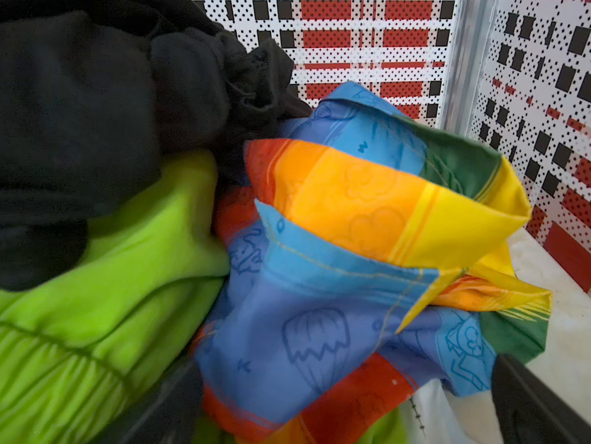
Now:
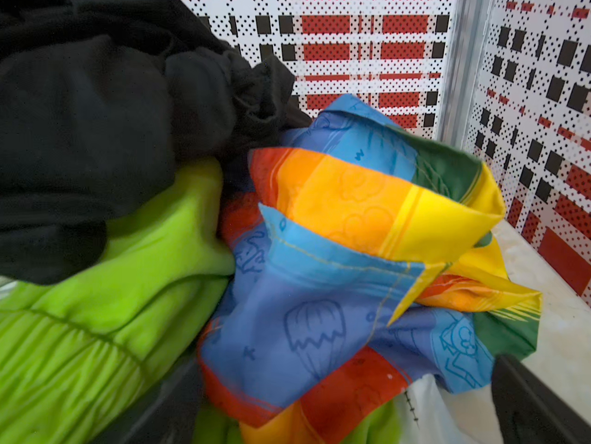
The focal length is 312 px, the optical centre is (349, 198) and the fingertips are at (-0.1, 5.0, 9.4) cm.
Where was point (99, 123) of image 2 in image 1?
[72, 110]
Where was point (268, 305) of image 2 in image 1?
[264, 315]
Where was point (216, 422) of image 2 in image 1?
[211, 434]
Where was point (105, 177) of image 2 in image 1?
[81, 171]
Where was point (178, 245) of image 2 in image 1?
[166, 245]
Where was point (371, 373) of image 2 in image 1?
[375, 379]
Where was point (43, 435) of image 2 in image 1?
out of view
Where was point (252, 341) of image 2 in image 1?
[247, 353]
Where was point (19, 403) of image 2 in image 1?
out of view
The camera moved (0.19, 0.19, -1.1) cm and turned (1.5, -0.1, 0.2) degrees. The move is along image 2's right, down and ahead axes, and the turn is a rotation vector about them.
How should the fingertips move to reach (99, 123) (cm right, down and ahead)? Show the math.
Match in image 1: (72, 110)
Lens distortion: small
Without the rotation = (72, 110) rotated by (-1.5, 0.1, -0.2) degrees = (75, 120)
Disparity in x = 75 - 99 = -24 px
Pixels from centre = 75 - 349 = -274 px
Depth = (focal length * move right - pixels from centre * move ahead) / disparity = (312 * 0.19 - (-274) * (-1.1)) / (-24) = (59.28 - 301.4) / (-24) = -242.12 / (-24) = 10.1 cm
Right of the camera = (x - centre x) * depth / focal length = (99 - 349) * 10.1 / 312 = -8.1 cm
Down from the camera = (y - centre y) * depth / focal length = (123 - 198) * 10.1 / 312 = -2.4 cm
Offset = (right, down, depth) - fingertips = (-8.1, -2.4, 10.1) - (-0.1, 5.0, 9.4) = (-8.0, -7.4, 0.7) cm
Between the fingers? no
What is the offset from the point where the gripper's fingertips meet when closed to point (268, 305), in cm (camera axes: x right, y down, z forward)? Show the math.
Match in image 1: (264, 315)
Lens distortion: small
Without the rotation = (264, 315) rotated by (-1.5, 0.1, -0.2) degrees = (264, 325)
Disparity in y = 325 - 305 = 20 px
Pixels from centre = 325 - 198 = 127 px
Depth = (focal length * move down - pixels from centre * move ahead) / disparity = (312 * 0.19 - 127 * (-1.1)) / 20 = (59.28 - (-139.7)) / 20 = 198.98 / 20 = 9.9 cm
Right of the camera: about -2.6 cm
Down from the camera: about 3.2 cm
Offset = (right, down, depth) - fingertips = (-2.6, 3.2, 9.9) - (-0.1, 5.0, 9.4) = (-2.5, -1.8, 0.5) cm
Between the fingers? maybe
